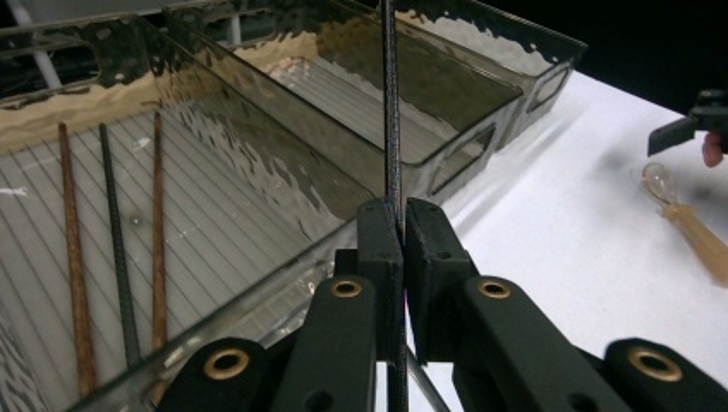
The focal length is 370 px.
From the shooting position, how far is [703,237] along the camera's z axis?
0.301m

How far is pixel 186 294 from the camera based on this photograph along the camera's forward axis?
21.0 centimetres

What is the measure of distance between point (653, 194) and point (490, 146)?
0.181m

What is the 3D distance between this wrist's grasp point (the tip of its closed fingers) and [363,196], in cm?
7.4

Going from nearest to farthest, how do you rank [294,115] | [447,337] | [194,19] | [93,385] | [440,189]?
[447,337] < [93,385] < [294,115] < [440,189] < [194,19]

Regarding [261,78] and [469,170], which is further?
[469,170]

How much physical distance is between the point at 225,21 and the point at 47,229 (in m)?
0.234

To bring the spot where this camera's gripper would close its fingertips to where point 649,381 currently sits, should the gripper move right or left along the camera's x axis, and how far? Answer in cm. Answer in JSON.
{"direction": "right", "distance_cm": 3.0}

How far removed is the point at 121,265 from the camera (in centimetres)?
21.4

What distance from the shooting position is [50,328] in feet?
0.612

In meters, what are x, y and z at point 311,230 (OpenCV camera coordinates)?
(-0.034, 0.016, 0.240)

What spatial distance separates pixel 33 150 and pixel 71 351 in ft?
0.556

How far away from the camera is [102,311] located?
0.196 meters

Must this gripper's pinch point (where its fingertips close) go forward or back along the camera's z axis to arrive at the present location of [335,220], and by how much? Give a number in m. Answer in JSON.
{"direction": "forward", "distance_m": 0.100}

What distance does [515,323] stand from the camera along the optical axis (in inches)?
2.44

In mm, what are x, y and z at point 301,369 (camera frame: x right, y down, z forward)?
(-9, 23, 53)

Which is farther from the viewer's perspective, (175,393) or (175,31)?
(175,31)

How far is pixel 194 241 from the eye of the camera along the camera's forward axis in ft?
0.772

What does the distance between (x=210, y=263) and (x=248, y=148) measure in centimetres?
7.9

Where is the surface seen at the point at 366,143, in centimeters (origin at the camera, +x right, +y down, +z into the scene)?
(0.1, -3.5, 20.8)

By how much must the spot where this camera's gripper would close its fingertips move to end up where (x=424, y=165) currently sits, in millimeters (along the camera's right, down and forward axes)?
(24, -30, 92)

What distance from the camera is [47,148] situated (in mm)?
269

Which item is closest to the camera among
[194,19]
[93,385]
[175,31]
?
[93,385]

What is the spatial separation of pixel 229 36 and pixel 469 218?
0.933 feet

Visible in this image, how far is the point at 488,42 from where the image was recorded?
1.492 feet

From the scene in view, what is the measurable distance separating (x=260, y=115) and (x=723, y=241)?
1.294ft

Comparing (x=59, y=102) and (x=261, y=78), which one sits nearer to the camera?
(x=261, y=78)
